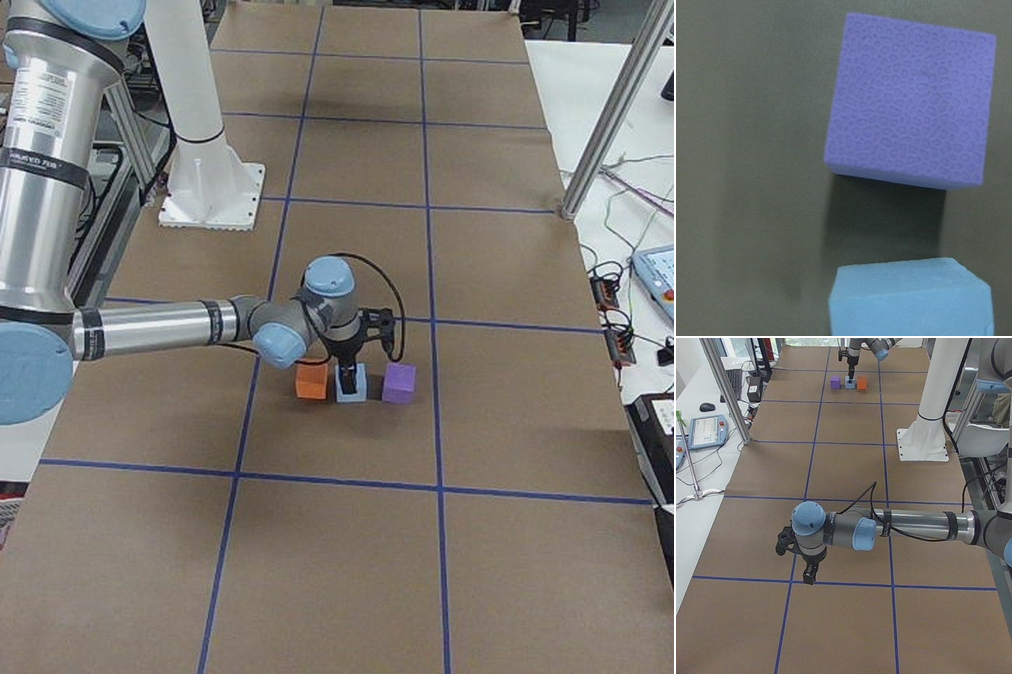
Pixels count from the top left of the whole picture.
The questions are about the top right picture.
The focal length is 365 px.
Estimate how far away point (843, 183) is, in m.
0.20
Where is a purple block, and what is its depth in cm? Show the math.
Pixel: (913, 118)
Edge pixels: (835, 91), (989, 115)
Size in pixels = √((989 - 835)² + (115 - 91)²) = 156 px
Actual size ≈ 6.0 cm
Distance = focal length · actual size / size in pixels = 365 · 6.0 / 156 = 14.0 cm
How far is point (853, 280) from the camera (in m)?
0.15
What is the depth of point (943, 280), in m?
0.14
